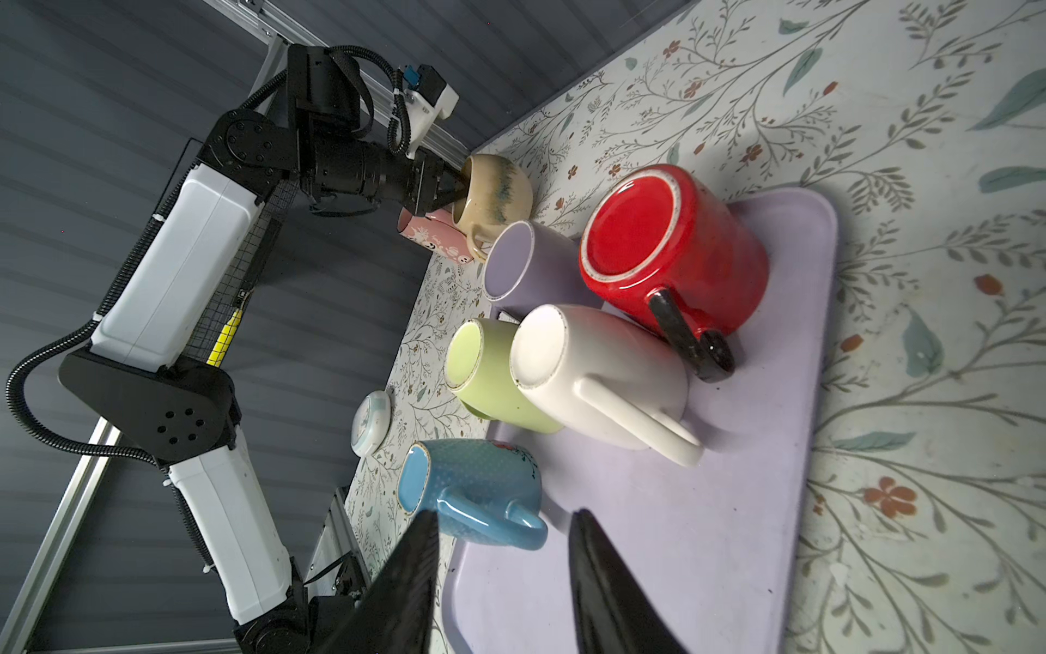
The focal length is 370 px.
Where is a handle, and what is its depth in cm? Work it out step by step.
Position in the image: (655, 430)
Opposite edges: (580, 377), (699, 458)
Span in the image = sqrt((699 - 580)^2 + (458 - 377)^2) = 144 px
Real span: about 7.7 cm
Distance = focal length * real span / span in the image = 370 * 7.7 / 144 = 19.8 cm
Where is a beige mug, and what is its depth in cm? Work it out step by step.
Position in the image: (499, 200)
Opposite edges: (457, 228), (519, 167)
Span in the image = sqrt((519 - 457)^2 + (228 - 167)^2) = 87 px
Real span: about 10.4 cm
Distance = focal length * real span / span in the image = 370 * 10.4 / 87 = 44.2 cm
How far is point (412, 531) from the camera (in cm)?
8.3
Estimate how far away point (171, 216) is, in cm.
31.4
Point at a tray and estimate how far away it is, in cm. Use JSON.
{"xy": [703, 525], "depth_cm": 21.2}
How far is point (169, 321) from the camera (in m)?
0.319
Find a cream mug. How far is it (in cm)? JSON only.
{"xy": [594, 369], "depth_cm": 20.6}
